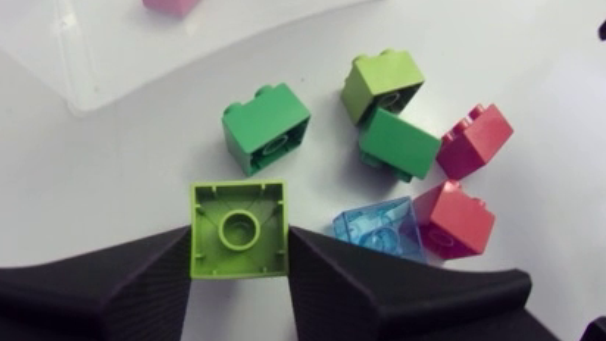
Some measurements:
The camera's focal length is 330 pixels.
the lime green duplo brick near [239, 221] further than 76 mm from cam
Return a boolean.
true
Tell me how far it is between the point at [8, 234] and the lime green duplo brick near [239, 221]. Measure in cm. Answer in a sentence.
Taking depth into account, the point at [8, 234] and the lime green duplo brick near [239, 221] are 13.5 cm apart.
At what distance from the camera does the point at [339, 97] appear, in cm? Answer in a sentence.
The z-distance from the camera to the point at [339, 97] is 17.4 cm.
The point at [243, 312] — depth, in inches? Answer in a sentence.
Seen from the camera, the point at [243, 312] lies at a depth of 5.3 in.
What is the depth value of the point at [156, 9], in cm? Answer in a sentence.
The point at [156, 9] lies at roughly 12.3 cm from the camera.
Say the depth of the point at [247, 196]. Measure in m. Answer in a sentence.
The camera is separated from the point at [247, 196] by 0.110 m.
